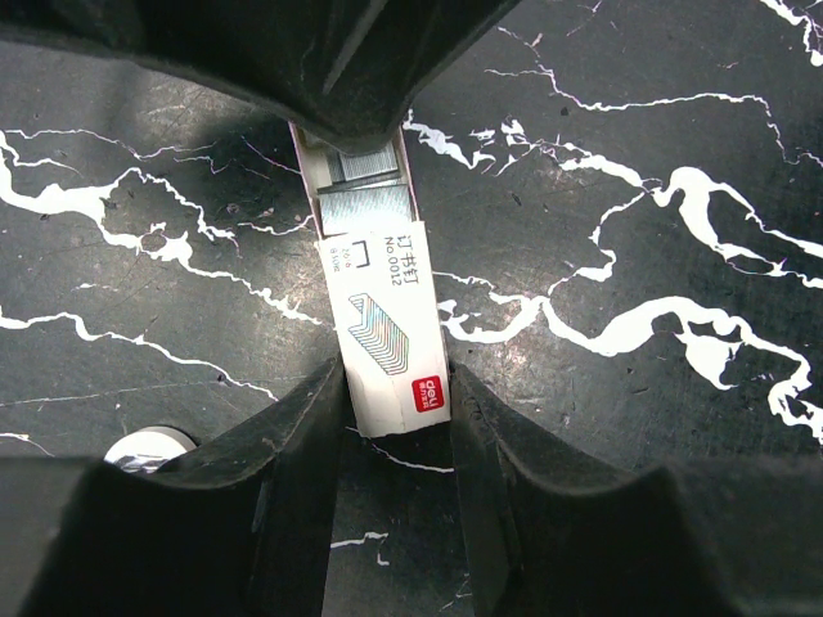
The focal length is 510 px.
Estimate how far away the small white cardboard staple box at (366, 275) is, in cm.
13.1
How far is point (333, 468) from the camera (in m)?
0.12
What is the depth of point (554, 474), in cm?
7.0
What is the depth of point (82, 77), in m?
0.15
